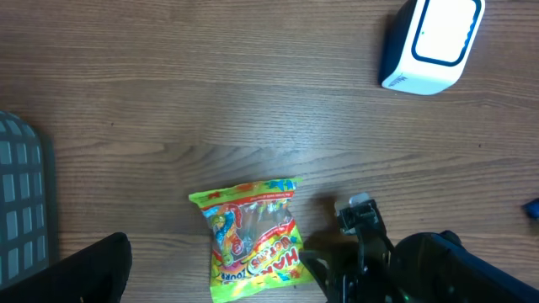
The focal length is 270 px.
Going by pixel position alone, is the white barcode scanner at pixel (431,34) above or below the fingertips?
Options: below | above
above
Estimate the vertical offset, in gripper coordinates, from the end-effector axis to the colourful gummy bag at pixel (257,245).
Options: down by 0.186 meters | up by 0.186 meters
down by 0.186 meters
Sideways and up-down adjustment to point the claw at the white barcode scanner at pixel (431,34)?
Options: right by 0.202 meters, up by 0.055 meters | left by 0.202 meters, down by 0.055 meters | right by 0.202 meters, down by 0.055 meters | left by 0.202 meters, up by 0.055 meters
right by 0.202 meters, up by 0.055 meters
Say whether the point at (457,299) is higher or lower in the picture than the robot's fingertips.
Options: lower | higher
lower
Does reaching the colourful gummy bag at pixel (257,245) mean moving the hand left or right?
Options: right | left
left
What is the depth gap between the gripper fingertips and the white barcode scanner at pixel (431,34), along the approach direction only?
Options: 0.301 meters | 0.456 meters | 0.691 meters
0.301 meters
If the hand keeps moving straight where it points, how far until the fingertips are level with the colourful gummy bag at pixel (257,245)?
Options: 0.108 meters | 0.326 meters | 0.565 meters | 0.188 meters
0.188 meters
